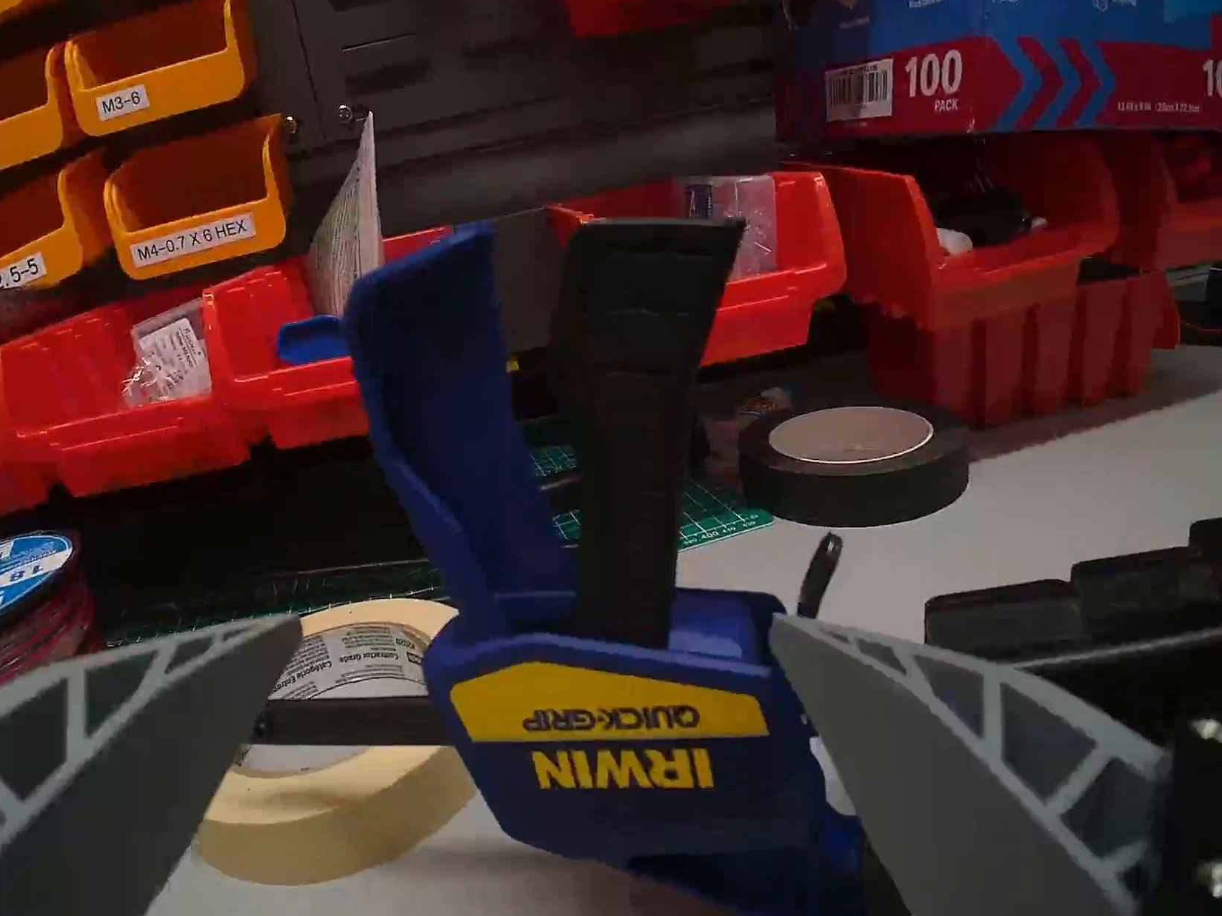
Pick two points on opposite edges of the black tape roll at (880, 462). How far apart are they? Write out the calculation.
True size ~ 10.3 cm
Edge pixels: (740, 466), (968, 460)
Size in pixels = sqrt((968 - 740)**2 + (466 - 460)**2) = 228 px
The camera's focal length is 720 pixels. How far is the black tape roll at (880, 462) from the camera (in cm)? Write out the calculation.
Distance = focal length * true size / size in pixels = 720 * 10.3 / 228 = 32.5 cm
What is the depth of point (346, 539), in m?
0.391
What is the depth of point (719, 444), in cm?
41.4
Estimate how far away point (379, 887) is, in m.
0.185
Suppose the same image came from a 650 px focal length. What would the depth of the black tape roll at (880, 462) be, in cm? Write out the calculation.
Distance = focal length * true size / size in pixels = 650 * 10.3 / 228 = 29.4 cm
